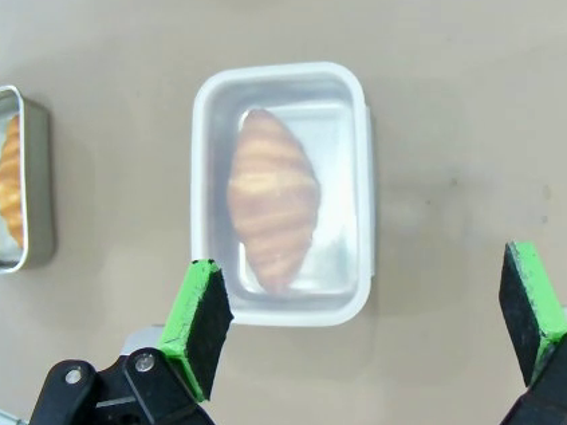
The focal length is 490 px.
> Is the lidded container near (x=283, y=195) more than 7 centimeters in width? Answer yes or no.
Yes.
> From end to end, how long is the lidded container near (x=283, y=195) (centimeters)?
About 19.4 centimeters, I think.
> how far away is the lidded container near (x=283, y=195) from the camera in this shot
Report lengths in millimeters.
The lidded container near (x=283, y=195) sits about 361 millimeters away.
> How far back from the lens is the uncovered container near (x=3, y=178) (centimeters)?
The uncovered container near (x=3, y=178) sits about 39.2 centimeters away.
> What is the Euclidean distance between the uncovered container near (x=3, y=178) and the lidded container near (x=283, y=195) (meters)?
Best guess: 0.292 meters.
